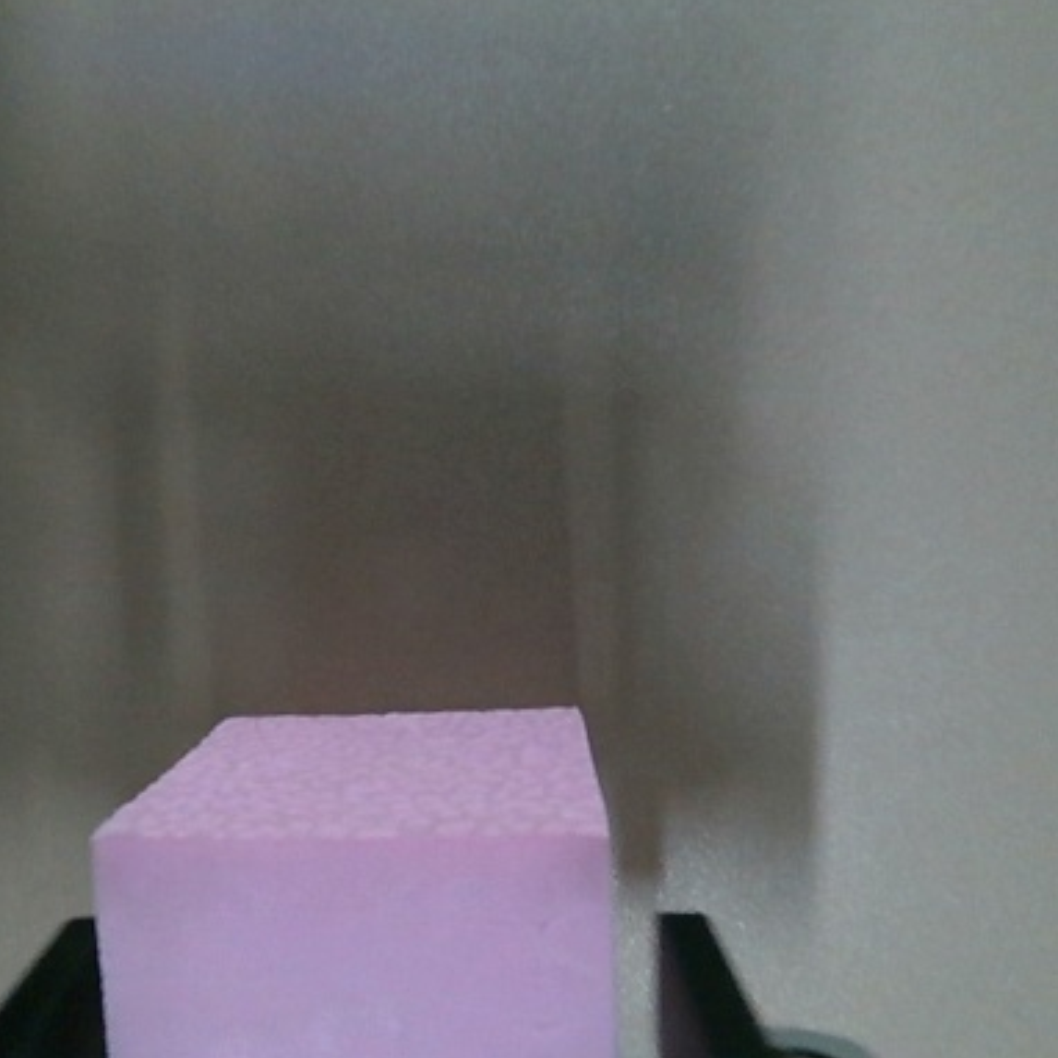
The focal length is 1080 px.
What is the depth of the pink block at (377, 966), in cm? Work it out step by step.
True size ≈ 5.6 cm
Opposite edges: (106, 974), (610, 960)
Apparent size = √((610 - 106)² + (974 - 960)²) = 504 px
Depth = focal length · true size / apparent size = 1080 · 5.6 / 504 = 12.0 cm
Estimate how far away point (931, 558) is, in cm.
16.8
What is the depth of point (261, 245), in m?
0.170
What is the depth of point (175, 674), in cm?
17.6
